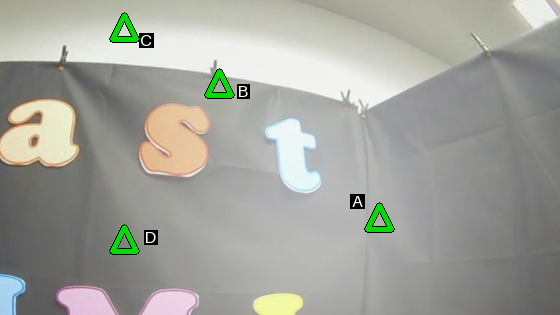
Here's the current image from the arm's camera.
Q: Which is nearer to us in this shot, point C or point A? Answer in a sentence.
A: For point C versus point A, closer to the camera is point A.
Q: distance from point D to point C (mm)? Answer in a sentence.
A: The segment joining point D and point C has a length of 1458 millimeters.
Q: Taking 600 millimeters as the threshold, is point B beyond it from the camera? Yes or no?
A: yes
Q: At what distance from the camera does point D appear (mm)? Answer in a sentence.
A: Relative to the camera, point D sits at a depth of 709 millimeters.
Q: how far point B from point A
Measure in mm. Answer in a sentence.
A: Taking depth into account, point B and point A are 781 millimeters apart.
